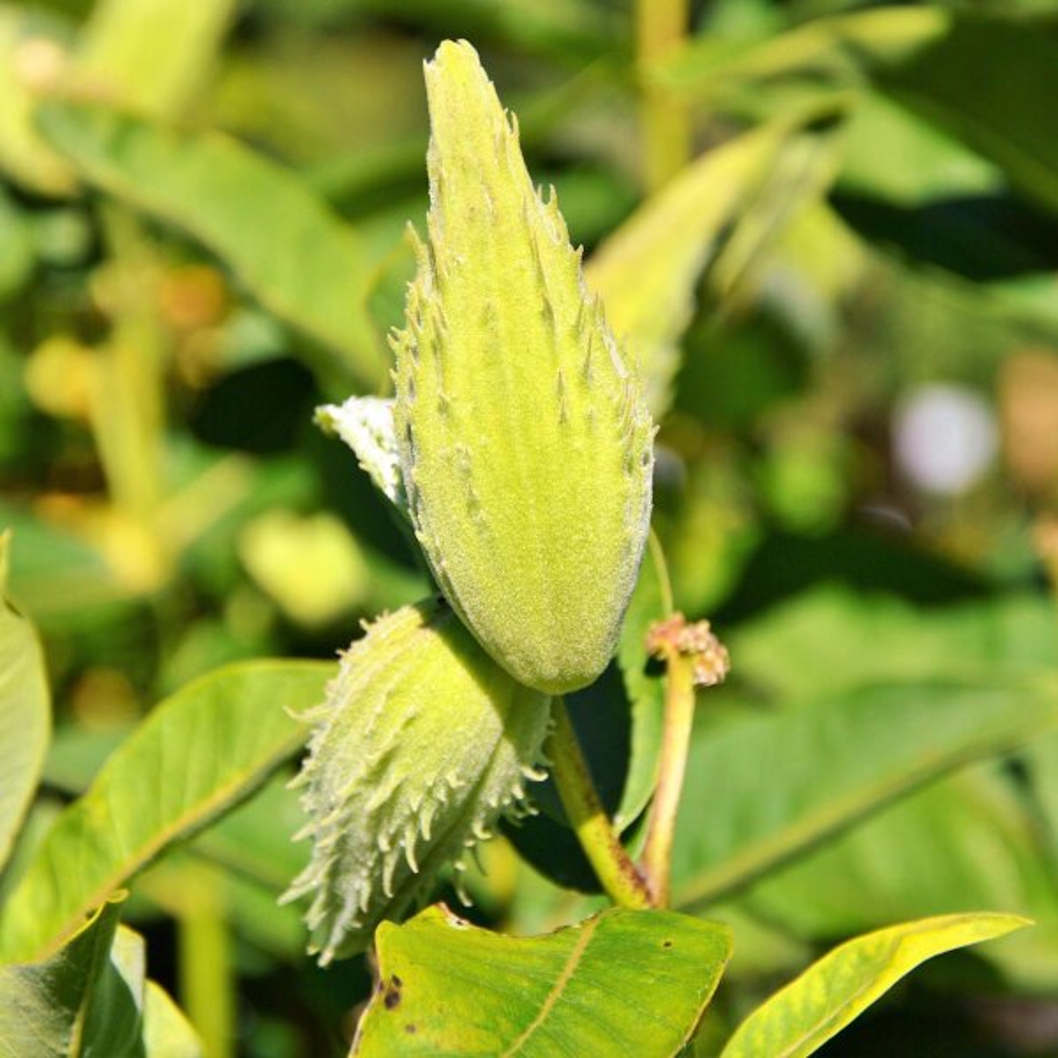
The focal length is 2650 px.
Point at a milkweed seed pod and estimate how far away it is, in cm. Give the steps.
Pixel: (515, 408)
Edges: (452, 43), (563, 688)
Size in the image = sqrt((563 - 452)^2 + (688 - 43)^2) = 654 px
Actual size: about 8.6 cm
Depth = focal length * actual size / size in the image = 2650 * 8.6 / 654 = 34.8 cm
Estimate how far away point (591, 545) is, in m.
0.353
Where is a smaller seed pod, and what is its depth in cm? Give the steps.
Pixel: (409, 771)
Edges: (321, 965), (469, 637)
Size in the image = sqrt((469 - 321)^2 + (965 - 637)^2) = 360 px
Actual size: about 5.0 cm
Depth = focal length * actual size / size in the image = 2650 * 5.0 / 360 = 36.8 cm
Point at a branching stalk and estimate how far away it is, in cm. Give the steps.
Pixel: (678, 723)
Edges: (656, 903), (692, 625)
Size in the image = sqrt((692 - 656)^2 + (903 - 625)^2) = 280 px
Actual size: about 4.2 cm
Depth = focal length * actual size / size in the image = 2650 * 4.2 / 280 = 39.8 cm
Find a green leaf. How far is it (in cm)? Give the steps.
Pixel: (540, 988)
Edges: (371, 1002), (720, 974)
Size in the image = sqrt((720 - 371)^2 + (1002 - 974)^2) = 350 px
Actual size: about 4.7 cm
Depth = focal length * actual size / size in the image = 2650 * 4.7 / 350 = 35.6 cm
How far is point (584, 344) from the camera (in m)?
0.347
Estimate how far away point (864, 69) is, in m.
0.577
